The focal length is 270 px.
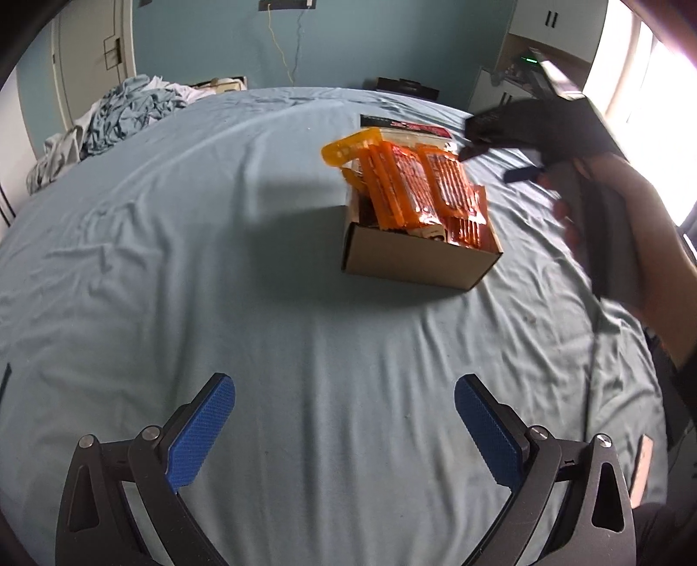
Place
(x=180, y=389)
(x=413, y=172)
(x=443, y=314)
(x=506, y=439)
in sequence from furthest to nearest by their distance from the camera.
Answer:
(x=443, y=314)
(x=413, y=172)
(x=180, y=389)
(x=506, y=439)

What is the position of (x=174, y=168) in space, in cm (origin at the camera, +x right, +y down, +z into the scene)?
(-32.0, -24.1, 38.7)

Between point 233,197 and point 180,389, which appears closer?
point 180,389

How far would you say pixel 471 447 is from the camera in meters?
0.22

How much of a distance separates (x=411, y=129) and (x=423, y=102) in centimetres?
70.2

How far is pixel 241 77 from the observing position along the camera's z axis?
1108mm

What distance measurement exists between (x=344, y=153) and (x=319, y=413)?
268 millimetres

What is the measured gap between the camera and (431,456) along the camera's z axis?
0.21 meters

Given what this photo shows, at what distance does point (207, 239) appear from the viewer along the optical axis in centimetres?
30.7

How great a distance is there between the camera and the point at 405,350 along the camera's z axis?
0.878ft

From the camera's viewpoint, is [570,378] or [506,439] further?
[570,378]

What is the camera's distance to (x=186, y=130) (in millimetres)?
483

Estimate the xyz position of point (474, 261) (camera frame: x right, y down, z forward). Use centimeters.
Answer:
(14.4, -4.1, 27.5)

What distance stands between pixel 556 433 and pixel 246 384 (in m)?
0.37

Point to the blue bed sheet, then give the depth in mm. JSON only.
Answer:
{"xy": [218, 261], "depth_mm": 291}

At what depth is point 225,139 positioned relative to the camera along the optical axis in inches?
17.82

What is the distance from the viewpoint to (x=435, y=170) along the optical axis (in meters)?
0.28

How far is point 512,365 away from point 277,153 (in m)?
0.51
